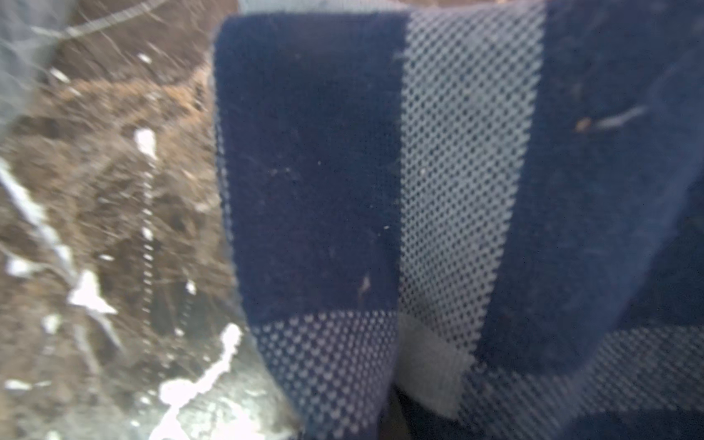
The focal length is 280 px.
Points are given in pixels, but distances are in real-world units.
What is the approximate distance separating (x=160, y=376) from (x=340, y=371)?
0.076m

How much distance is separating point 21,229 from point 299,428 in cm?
12.2

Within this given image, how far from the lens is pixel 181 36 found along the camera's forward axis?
11.3 cm

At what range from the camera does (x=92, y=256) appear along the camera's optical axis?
0.103 metres

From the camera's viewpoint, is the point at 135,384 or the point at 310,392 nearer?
the point at 310,392

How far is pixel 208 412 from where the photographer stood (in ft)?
0.316

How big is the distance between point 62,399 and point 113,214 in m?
0.062

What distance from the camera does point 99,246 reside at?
104 millimetres

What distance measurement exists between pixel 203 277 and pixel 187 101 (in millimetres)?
64

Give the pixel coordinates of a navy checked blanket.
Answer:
(454,165)

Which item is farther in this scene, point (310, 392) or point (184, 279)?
point (184, 279)

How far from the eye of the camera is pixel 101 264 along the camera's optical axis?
4.05 inches

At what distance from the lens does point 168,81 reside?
0.364 ft

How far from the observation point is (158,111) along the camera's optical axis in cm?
10.9

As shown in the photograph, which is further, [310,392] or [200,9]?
[200,9]

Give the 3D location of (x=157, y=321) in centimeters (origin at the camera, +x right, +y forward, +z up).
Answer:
(-6.9, 10.0, -3.4)

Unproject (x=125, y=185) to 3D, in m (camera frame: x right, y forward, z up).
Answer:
(-0.085, 0.106, 0.012)

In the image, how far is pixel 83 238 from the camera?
104 mm
